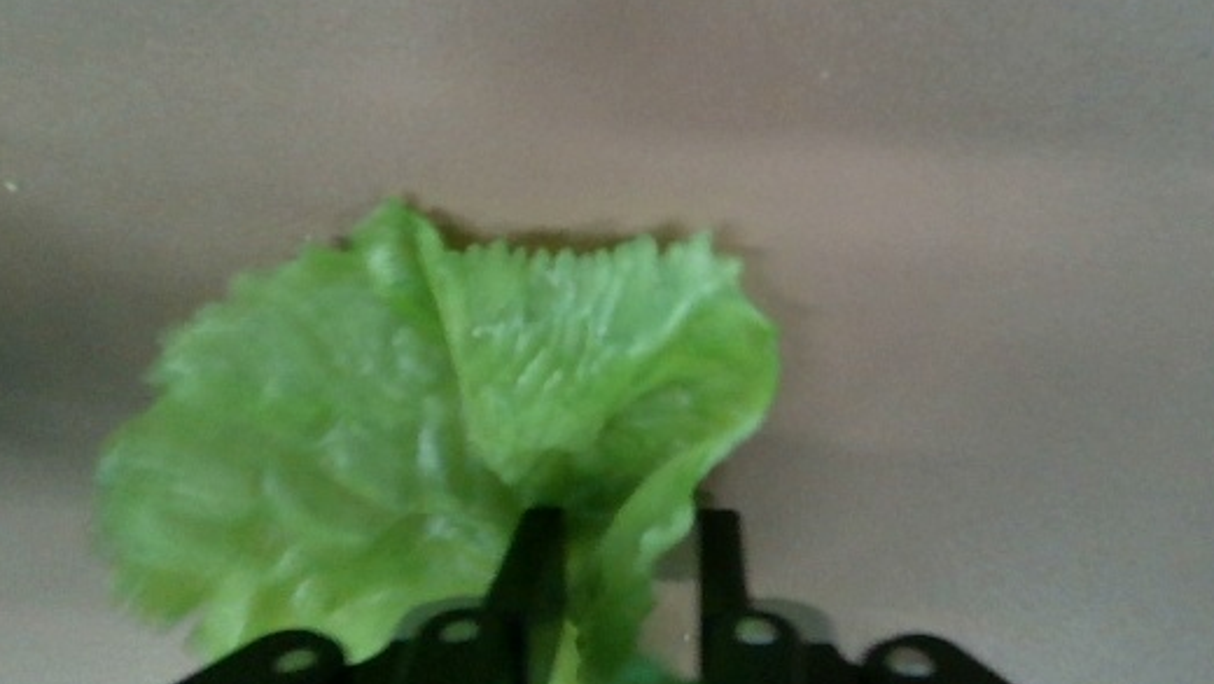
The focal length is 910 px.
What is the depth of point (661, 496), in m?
0.137
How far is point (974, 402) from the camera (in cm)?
14.3
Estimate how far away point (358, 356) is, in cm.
13.2
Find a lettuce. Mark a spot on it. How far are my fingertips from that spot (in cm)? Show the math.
Where the fingertips would meet: at (635, 566), depth ≈ 16.4 cm
Lettuce: at (344, 444), depth ≈ 13.5 cm
Forward = object depth − fingertip depth = 13.5 − 16.4 = -2.9 cm
Right of the fingertips ≈ -4.2 cm
Down from the fingertips ≈ -2.9 cm
Distance = √(forward² + right² + down²) = √((-2.9)² + (-4.2)² + (-2.9)²) = 5.9 cm
